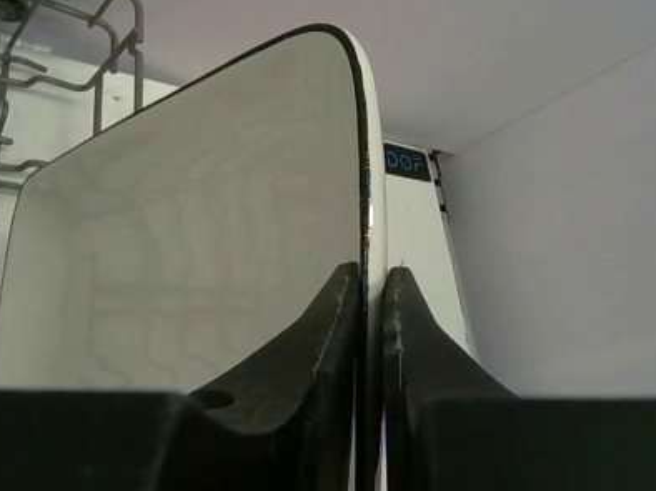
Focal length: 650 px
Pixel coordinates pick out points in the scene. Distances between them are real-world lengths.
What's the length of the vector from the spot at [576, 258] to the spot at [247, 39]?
34.5 centimetres.
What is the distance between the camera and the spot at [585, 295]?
56.9 centimetres.
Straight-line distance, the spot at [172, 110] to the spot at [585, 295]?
44.5 centimetres.
